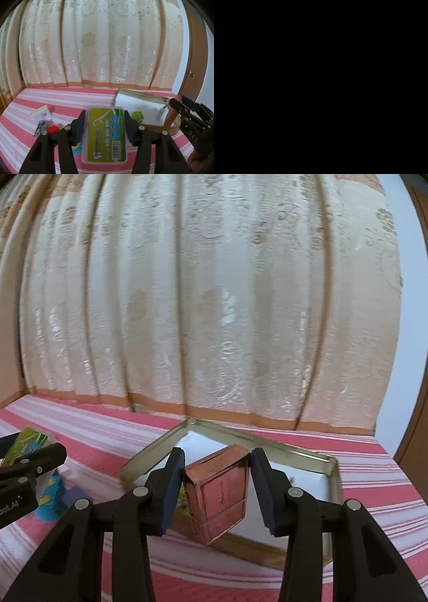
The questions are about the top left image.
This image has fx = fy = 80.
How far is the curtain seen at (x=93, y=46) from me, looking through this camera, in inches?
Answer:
Maybe 13.5 in.
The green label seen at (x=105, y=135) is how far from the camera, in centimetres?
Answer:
Close to 8.3 cm.
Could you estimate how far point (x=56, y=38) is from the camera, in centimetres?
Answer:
Depth: 27.8 cm.
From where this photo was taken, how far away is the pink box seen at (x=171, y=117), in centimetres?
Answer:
Around 12.7 cm.
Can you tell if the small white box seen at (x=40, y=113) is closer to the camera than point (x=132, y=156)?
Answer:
No.
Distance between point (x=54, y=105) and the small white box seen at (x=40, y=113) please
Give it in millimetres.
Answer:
Estimated: 95 mm.
